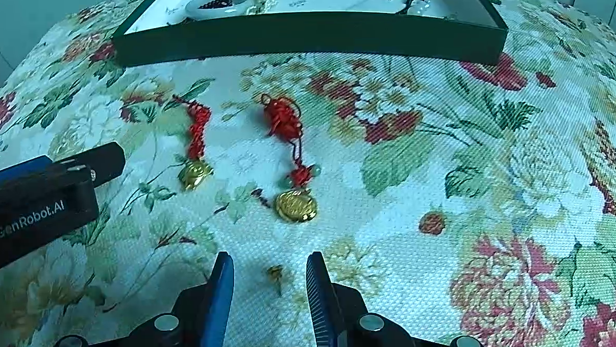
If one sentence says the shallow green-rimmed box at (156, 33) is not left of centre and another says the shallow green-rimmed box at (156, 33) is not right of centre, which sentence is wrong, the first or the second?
the first
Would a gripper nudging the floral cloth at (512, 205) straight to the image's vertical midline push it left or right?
left
